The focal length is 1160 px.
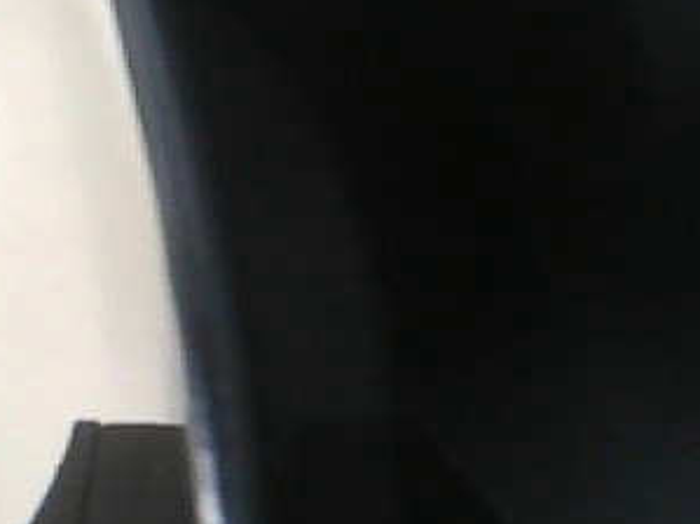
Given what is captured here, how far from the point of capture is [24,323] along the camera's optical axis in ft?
0.671

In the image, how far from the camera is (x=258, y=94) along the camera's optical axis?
0.163 m

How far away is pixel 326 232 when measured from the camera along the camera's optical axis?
16.1 cm

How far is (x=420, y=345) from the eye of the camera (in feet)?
0.522

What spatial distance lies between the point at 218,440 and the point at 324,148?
0.080 metres

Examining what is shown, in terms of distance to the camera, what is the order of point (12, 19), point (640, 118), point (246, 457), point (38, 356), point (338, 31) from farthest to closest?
point (38, 356) > point (12, 19) > point (338, 31) > point (640, 118) > point (246, 457)

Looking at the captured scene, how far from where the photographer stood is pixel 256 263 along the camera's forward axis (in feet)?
0.547

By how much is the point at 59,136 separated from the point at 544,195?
0.264 ft

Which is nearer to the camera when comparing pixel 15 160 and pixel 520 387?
pixel 520 387

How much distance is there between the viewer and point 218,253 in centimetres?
9.1

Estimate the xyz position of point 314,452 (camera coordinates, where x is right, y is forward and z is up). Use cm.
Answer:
(-0.3, 9.2, -1.5)

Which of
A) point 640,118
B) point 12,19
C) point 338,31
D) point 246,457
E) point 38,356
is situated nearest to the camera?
point 246,457

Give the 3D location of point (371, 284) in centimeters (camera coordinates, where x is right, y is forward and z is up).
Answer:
(0.3, 16.0, -0.3)

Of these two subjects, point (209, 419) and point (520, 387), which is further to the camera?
point (520, 387)

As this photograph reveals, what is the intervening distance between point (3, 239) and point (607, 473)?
11.0 centimetres

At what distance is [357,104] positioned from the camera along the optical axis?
6.12 inches

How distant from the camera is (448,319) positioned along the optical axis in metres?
0.158

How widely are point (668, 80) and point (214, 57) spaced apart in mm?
65

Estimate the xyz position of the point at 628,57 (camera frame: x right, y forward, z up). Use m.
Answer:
(0.032, 0.135, 0.024)

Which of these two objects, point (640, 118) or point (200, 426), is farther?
point (640, 118)

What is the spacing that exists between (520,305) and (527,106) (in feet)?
0.087

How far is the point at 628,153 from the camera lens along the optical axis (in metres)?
0.138
